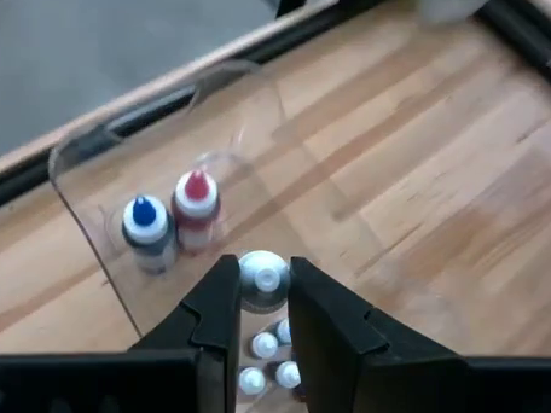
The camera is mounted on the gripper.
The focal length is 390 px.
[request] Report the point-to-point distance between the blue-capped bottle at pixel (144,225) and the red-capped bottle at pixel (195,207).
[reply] 1.4 inches
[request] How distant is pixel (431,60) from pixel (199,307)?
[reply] 19.3 inches
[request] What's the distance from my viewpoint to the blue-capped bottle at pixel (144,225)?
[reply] 9.4 inches
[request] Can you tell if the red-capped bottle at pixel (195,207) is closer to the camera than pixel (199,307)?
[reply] no
